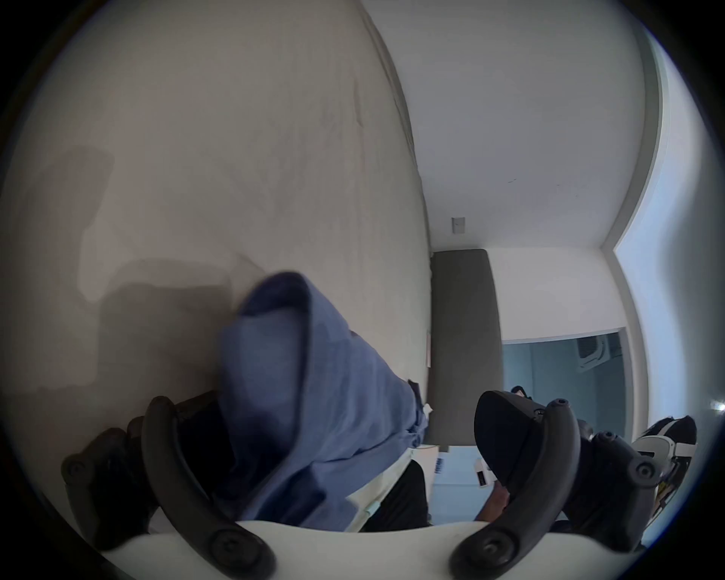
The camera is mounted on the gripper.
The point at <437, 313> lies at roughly 59.4in from the camera.
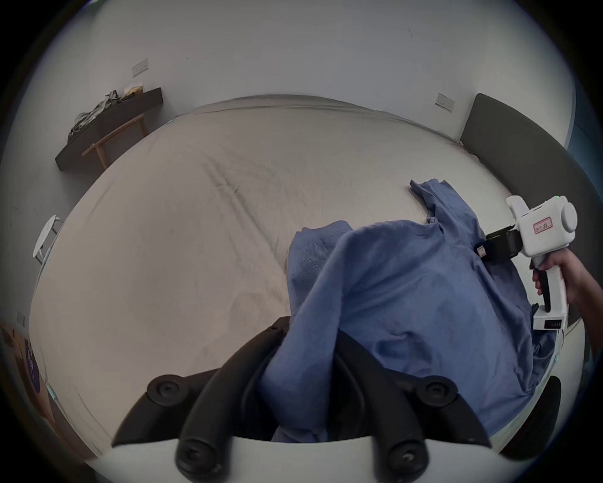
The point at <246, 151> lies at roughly 13.5in from the camera.
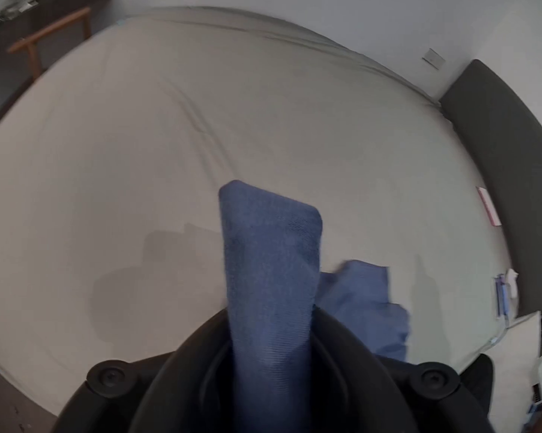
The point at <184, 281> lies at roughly 9.6in from the camera.
